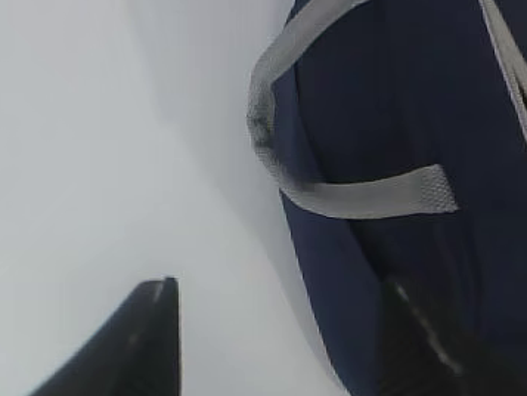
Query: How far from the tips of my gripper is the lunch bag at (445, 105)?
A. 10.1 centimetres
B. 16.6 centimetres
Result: B
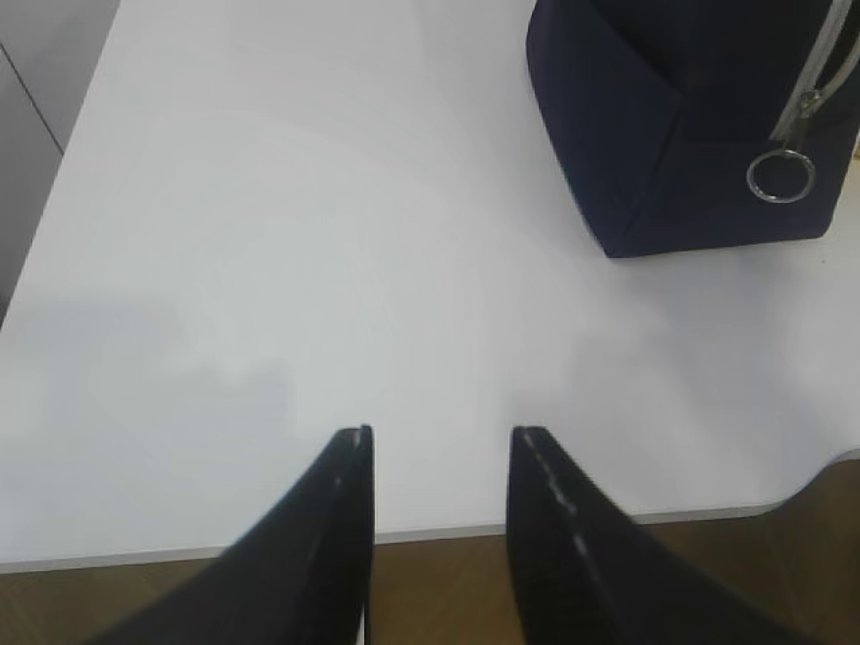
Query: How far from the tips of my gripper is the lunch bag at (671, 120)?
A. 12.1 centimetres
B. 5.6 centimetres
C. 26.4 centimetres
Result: C
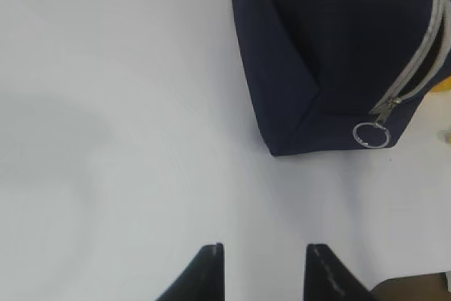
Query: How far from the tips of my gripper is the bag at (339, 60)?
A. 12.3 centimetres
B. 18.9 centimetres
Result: B
